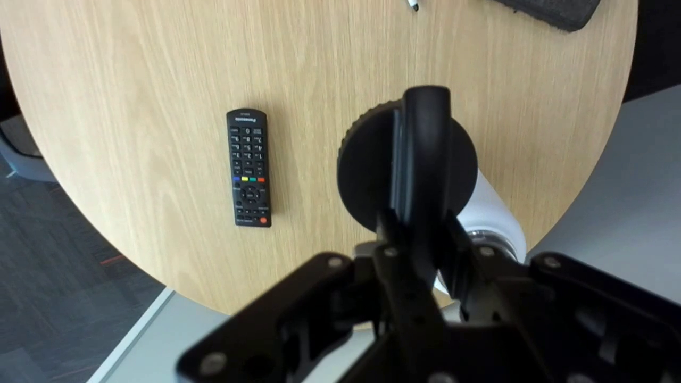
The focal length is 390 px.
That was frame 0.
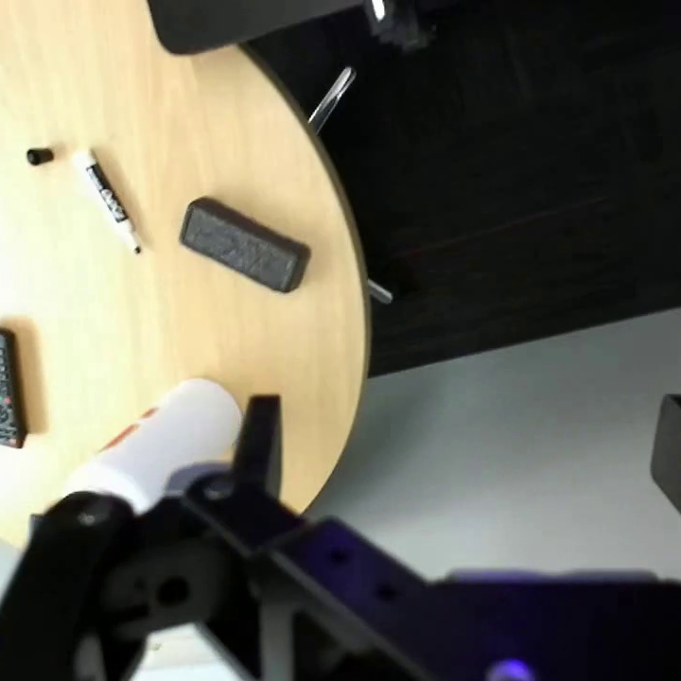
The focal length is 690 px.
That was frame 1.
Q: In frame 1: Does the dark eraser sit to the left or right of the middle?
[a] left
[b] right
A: a
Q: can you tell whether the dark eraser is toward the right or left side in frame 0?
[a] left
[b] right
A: b
